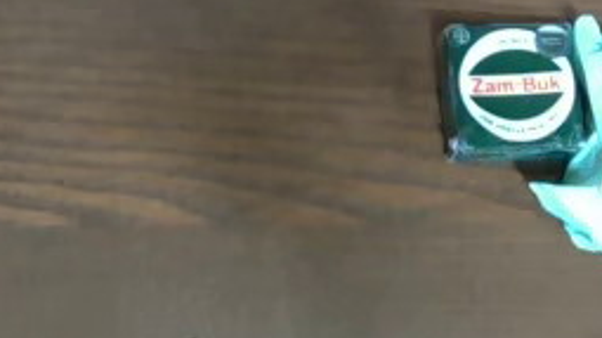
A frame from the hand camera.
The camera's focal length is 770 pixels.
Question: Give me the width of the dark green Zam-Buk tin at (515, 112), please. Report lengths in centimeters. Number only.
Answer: 6

